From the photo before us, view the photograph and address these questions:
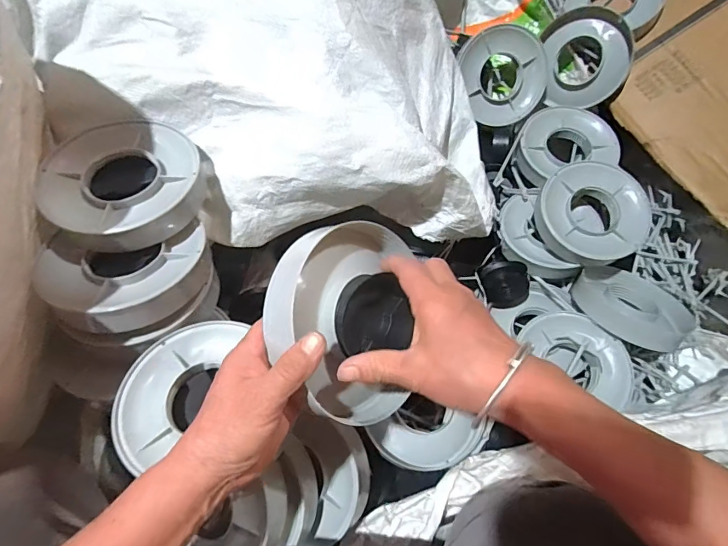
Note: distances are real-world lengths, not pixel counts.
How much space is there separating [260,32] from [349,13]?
0.105 m

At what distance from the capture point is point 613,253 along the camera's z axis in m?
0.634

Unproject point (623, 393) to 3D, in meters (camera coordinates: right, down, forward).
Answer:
(0.345, 0.161, 0.572)

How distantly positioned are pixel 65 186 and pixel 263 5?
11.46 inches

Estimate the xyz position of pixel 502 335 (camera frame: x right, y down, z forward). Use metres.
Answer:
(0.088, 0.040, 0.272)

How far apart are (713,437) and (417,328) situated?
1.559 feet

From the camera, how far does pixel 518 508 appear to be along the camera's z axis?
33.2 cm

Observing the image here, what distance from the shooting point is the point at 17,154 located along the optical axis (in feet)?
1.202

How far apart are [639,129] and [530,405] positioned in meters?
0.659

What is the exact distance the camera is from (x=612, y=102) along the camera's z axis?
738 millimetres

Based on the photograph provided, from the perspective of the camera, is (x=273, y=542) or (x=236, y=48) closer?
(x=273, y=542)

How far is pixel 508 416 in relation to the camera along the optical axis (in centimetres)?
25.7

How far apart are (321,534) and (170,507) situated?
0.833ft

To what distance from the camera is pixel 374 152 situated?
459 millimetres

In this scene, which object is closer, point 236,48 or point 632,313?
point 236,48

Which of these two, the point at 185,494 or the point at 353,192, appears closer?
the point at 185,494

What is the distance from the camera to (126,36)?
0.480 metres

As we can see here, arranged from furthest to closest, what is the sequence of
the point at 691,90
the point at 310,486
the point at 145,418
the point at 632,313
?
the point at 691,90 > the point at 632,313 > the point at 310,486 > the point at 145,418

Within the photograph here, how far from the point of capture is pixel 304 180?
46.2 centimetres

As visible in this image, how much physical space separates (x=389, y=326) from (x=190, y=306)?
21.8 cm

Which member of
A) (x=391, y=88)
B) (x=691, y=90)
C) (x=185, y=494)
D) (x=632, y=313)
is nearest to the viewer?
(x=185, y=494)

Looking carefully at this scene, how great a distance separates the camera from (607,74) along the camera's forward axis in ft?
2.344

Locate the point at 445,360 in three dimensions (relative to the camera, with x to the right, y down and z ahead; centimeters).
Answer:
(5.2, 5.5, 27.1)
